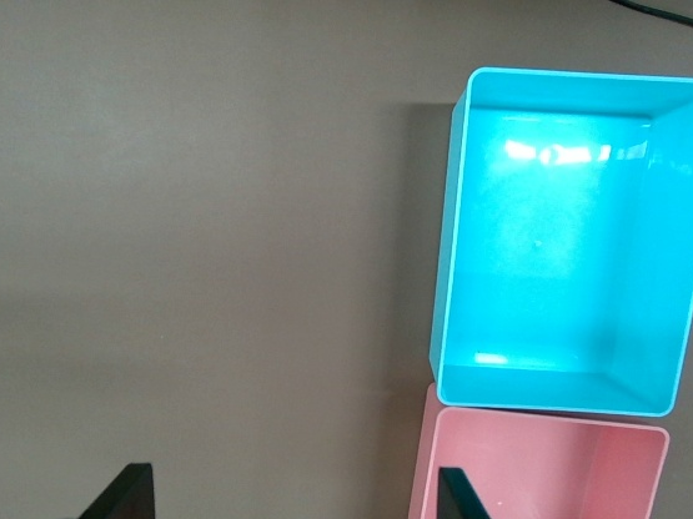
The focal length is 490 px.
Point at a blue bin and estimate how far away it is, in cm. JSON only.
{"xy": [582, 187], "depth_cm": 54.2}
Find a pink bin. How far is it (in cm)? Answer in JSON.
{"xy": [576, 480], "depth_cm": 60.7}
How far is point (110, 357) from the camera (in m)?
0.588
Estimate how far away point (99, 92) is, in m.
0.529
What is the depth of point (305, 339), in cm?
57.9
